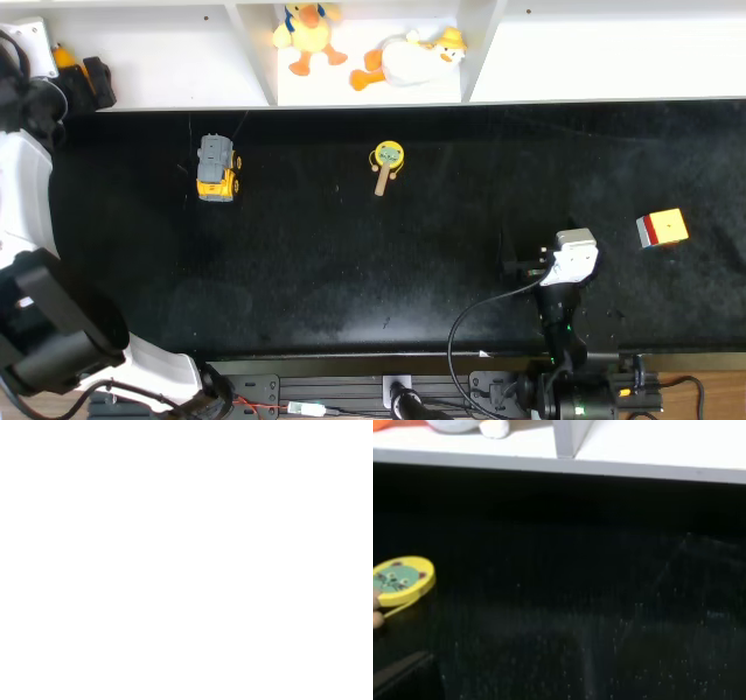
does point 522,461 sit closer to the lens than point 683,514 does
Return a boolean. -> true
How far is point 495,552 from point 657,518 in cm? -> 15.0 centimeters
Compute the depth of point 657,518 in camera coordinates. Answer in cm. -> 39.2 centimeters
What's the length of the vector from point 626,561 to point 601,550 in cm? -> 2.6 centimeters
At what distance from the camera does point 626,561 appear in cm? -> 35.1 centimeters
